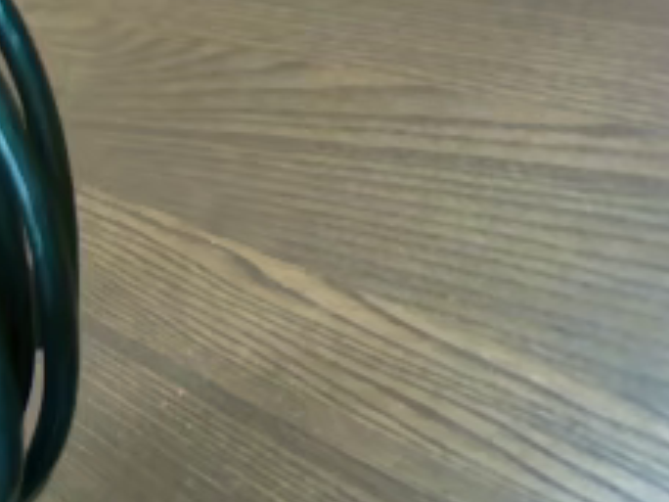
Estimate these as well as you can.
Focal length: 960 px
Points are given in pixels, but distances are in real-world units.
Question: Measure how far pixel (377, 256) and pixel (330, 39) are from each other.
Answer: 153 mm.

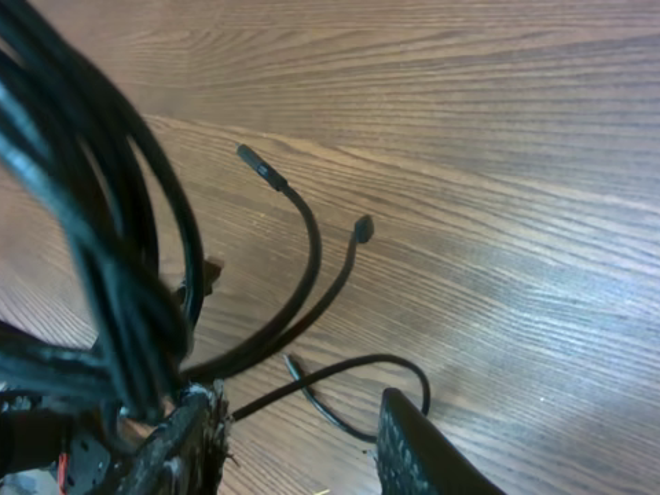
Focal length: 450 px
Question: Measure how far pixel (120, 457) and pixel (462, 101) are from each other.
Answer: 472 mm.

